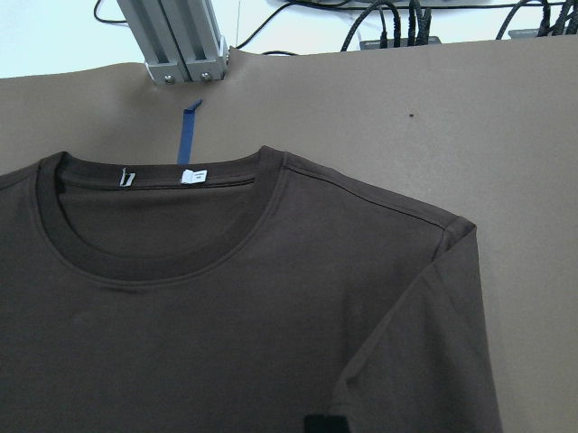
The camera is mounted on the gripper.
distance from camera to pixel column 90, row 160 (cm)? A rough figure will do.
Roughly 35 centimetres.
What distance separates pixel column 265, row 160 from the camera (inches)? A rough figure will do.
13 inches.
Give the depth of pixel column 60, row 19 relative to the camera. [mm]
Somewhere near 604 millimetres.
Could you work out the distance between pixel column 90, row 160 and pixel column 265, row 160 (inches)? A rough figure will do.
The distance is about 6 inches.
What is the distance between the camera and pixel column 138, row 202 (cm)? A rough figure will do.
About 32 centimetres.
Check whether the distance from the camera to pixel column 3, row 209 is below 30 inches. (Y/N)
Y
